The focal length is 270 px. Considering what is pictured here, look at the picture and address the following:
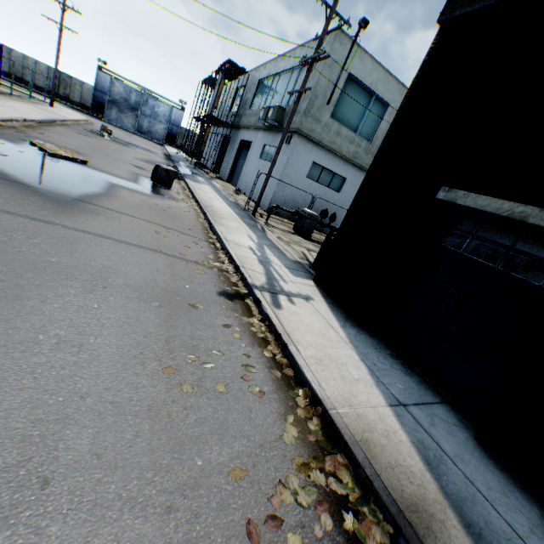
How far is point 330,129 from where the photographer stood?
52.4 feet

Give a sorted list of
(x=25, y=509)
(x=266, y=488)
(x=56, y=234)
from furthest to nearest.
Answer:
(x=56, y=234), (x=266, y=488), (x=25, y=509)

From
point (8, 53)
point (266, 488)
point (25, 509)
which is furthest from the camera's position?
point (8, 53)

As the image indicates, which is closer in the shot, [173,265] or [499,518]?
[499,518]

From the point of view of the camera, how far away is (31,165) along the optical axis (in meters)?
7.80

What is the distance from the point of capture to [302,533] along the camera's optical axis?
7.20 feet

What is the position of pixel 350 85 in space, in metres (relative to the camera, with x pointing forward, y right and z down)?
(15.45, 4.47, -10.60)

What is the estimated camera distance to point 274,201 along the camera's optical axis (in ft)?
55.4

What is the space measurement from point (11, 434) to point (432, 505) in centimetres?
374

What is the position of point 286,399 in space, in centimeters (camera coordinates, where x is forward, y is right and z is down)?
(347, 19, 163)

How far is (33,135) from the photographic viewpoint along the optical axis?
1145cm

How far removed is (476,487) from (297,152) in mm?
16038

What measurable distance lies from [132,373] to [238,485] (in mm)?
1532

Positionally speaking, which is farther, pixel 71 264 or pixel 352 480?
pixel 71 264

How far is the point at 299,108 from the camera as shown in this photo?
15.6 metres

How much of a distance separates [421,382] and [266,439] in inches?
137

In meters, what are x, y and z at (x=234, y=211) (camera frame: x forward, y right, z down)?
(13.18, -1.83, -2.94)

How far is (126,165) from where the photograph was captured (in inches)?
545

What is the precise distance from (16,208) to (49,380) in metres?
4.45

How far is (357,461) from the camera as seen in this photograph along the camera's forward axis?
2834 mm

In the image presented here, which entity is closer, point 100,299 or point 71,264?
point 100,299

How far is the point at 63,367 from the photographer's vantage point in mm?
2656

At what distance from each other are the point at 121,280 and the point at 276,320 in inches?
105
